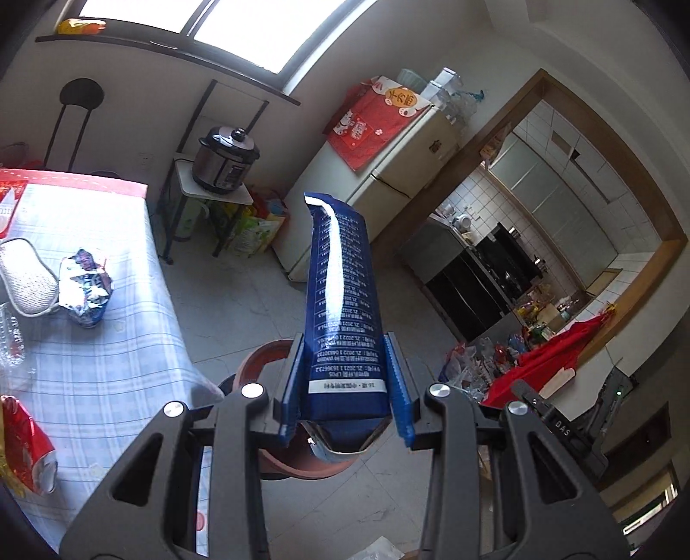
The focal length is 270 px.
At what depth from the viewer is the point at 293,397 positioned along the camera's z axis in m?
0.080

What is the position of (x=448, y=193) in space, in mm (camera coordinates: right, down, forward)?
(766, -620, 1809)

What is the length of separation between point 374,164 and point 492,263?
2391 millimetres

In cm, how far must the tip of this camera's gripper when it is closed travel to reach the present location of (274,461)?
29.7

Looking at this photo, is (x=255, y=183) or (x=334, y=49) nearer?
(x=334, y=49)

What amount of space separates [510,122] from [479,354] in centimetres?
213.3

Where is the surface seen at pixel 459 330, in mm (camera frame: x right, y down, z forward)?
(1363, 648, 2929)

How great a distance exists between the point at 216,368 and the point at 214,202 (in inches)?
38.87

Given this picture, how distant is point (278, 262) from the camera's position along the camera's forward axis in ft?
5.818

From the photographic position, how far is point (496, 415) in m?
0.067

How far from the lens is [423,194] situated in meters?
1.674

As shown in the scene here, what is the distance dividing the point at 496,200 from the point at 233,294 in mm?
3313

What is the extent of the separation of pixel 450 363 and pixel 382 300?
856mm

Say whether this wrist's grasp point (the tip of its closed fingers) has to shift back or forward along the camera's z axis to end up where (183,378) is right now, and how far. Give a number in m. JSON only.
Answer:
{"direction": "forward", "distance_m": 0.113}

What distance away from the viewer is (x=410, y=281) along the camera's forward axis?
315.9 centimetres

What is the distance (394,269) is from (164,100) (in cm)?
276.0

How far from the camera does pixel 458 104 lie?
3.845 feet

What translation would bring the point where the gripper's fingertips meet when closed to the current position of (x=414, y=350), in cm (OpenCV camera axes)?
(59.3, 60.3, 203.2)

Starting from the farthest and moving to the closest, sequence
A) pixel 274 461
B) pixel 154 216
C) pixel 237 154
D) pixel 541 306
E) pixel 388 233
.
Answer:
pixel 541 306 → pixel 388 233 → pixel 154 216 → pixel 237 154 → pixel 274 461

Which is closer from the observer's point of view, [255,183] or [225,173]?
[225,173]

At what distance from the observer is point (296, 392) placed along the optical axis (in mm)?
84

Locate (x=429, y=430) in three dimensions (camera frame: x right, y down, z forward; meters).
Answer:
(0.023, 0.043, 0.062)

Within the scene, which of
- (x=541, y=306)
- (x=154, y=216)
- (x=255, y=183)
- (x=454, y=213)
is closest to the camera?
(x=154, y=216)

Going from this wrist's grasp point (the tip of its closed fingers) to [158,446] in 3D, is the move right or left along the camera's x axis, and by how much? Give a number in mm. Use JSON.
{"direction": "left", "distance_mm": 51}

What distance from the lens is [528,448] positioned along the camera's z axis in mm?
45

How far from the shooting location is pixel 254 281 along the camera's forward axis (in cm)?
151.2

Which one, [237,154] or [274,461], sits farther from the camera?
[237,154]
